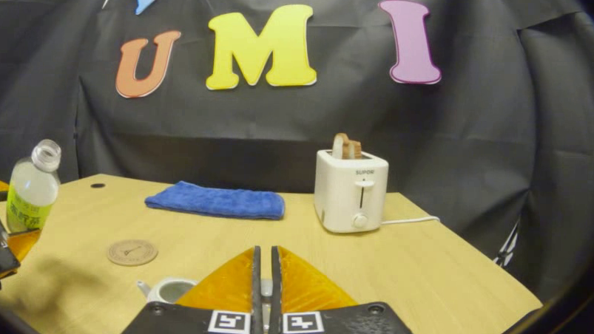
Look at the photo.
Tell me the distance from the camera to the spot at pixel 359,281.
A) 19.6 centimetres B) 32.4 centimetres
B)
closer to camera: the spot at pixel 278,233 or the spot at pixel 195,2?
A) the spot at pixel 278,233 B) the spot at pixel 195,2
A)
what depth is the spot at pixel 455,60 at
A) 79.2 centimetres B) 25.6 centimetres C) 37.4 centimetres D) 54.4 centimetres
D)
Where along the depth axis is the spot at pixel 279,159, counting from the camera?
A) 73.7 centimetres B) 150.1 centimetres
A)
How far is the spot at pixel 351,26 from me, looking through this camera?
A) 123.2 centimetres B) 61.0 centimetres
B)
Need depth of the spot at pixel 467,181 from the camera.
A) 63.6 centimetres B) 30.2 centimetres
A)
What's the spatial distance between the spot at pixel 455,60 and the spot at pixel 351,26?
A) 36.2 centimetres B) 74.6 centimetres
A)
